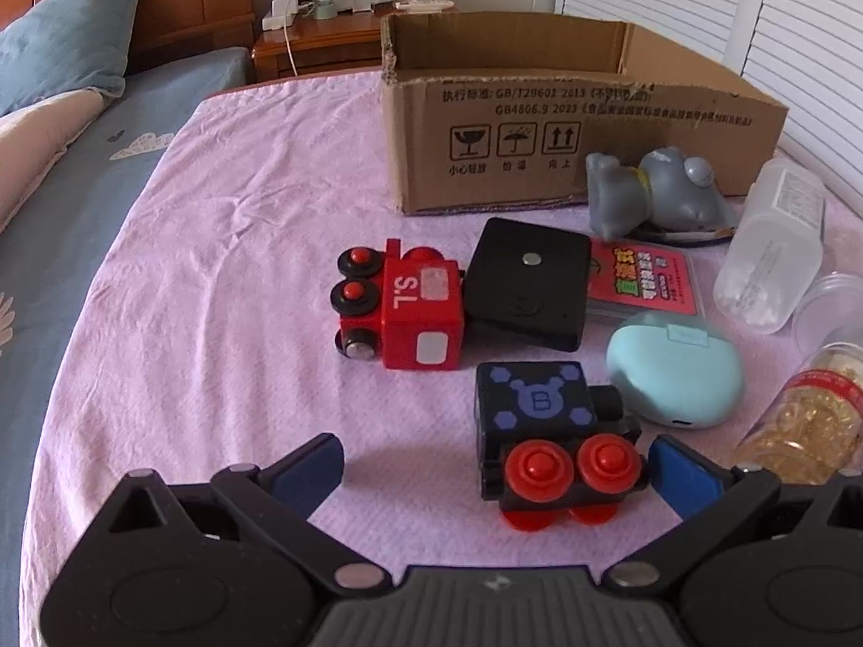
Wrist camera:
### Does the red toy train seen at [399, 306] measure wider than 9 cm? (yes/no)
No

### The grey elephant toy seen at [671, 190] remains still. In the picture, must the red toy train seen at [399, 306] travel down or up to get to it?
Up

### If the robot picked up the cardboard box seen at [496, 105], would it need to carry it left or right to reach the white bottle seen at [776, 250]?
Right

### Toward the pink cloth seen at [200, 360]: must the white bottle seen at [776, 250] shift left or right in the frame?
Left

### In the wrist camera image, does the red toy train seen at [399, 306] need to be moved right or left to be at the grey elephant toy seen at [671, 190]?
Right

